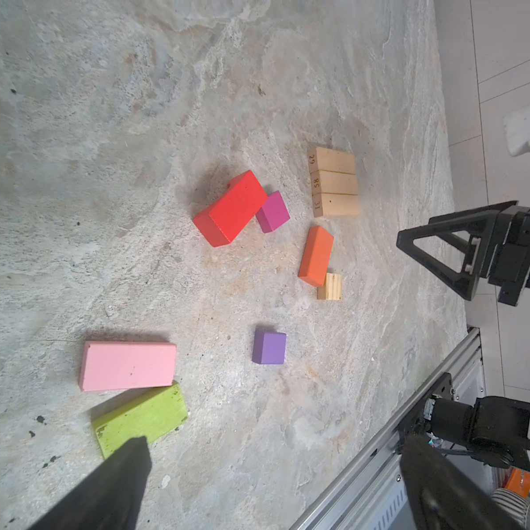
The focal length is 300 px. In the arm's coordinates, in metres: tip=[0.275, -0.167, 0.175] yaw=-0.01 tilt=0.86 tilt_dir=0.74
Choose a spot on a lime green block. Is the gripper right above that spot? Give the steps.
Lime green block: at (150, 414)
Going straight down, the gripper lands at: (133, 374)
Gap right in the image ≈ 0.013 m
Gap up in the image ≈ -0.029 m
Image right, in the arm's axes = (cos(yaw), sin(yaw)) = (cos(-0.01), sin(-0.01)) = (1.000, -0.010)
Image up, in the arm's axes = (-sin(yaw), cos(yaw)) = (0.010, 1.000)
Move = gap right × image right + gap up × image up = 0.013 × (1.000, -0.010) + (-0.029) × (0.010, 1.000) = (0.013, -0.029) m
Target = tip + move = (0.275, -0.167) + (0.013, -0.029) = (0.288, -0.196) m
Distance to move = √(0.013² + (-0.029)²) = 0.032 m
Lined up (within 0.02 m)? 0.032 ≥ 0.02, so no
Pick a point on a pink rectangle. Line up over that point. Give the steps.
Pink rectangle: at (121, 365)
Going straight down, the gripper lands at: (133, 374)
Gap right in the image ≈ -0.008 m
Gap up in the image ≈ 0.007 m
Image right, in the arm's axes = (cos(yaw), sin(yaw)) = (cos(-0.01), sin(-0.01)) = (1.000, -0.010)
Image up, in the arm's axes = (-sin(yaw), cos(yaw)) = (0.010, 1.000)
Move = gap right × image right + gap up × image up = -0.008 × (1.000, -0.010) + 0.007 × (0.010, 1.000) = (-0.008, 0.007) m
Target = tip + move = (0.275, -0.167) + (-0.008, 0.007) = (0.267, -0.160) m
Distance to move = √((-0.008)² + 0.007²) = 0.011 m
Lined up before the move (within 0.02 m)? 0.011 < 0.02, so yes
